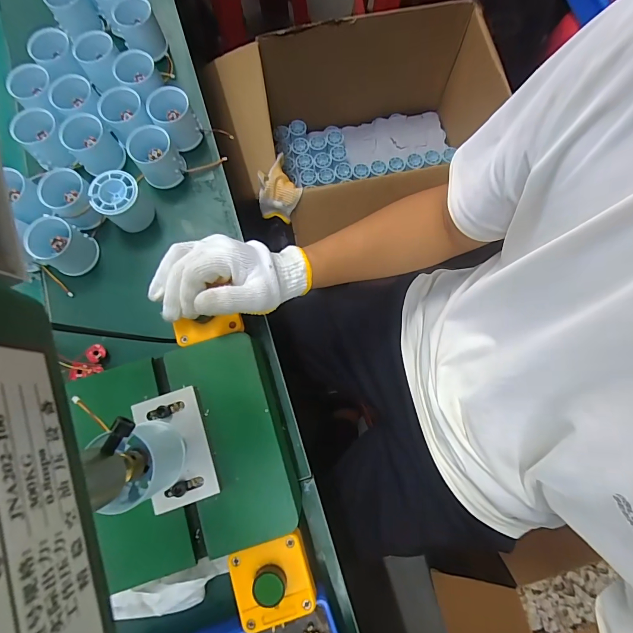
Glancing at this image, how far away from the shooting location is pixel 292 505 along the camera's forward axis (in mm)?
326

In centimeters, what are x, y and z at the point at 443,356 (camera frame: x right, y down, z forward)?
(15.9, 5.0, 44.3)

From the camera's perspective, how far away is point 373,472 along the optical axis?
556 mm

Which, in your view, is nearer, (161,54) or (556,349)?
(556,349)

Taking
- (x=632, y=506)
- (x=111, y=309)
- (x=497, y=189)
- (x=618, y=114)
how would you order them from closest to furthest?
1. (x=618, y=114)
2. (x=632, y=506)
3. (x=497, y=189)
4. (x=111, y=309)

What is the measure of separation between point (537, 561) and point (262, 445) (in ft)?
2.253

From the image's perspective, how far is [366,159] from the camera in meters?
1.184

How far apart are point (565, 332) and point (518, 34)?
1.100m

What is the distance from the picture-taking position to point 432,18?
940 mm

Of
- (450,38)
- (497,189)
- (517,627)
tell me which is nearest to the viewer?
(497,189)

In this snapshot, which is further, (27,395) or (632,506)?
(632,506)

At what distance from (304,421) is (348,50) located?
103.0cm

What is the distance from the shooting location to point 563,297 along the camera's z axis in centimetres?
26.0

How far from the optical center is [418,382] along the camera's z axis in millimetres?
524

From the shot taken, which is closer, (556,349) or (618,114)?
(618,114)

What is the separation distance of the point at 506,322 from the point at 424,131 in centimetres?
115.1

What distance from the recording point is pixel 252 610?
313 millimetres

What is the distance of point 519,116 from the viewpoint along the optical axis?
0.963 feet

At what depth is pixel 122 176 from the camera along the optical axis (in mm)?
409

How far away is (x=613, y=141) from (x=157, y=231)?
1.491ft

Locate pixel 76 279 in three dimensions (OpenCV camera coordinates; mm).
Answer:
(-297, -45, 440)

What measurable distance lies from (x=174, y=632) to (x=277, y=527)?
171 mm

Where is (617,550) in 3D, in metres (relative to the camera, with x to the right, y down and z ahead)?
(0.241, 0.187, 0.284)
